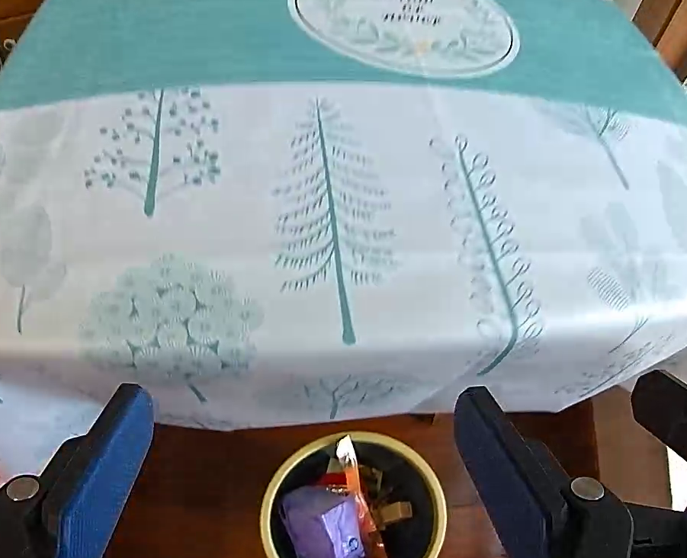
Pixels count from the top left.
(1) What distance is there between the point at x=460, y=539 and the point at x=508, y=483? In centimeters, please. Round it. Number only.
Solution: 84
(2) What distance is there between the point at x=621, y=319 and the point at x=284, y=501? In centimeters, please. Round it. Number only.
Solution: 50
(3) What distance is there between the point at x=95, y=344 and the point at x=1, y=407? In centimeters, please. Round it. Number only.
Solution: 14
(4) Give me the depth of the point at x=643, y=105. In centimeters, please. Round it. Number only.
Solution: 36
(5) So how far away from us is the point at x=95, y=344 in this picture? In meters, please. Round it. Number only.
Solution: 0.21
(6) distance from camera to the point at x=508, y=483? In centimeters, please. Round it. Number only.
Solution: 9
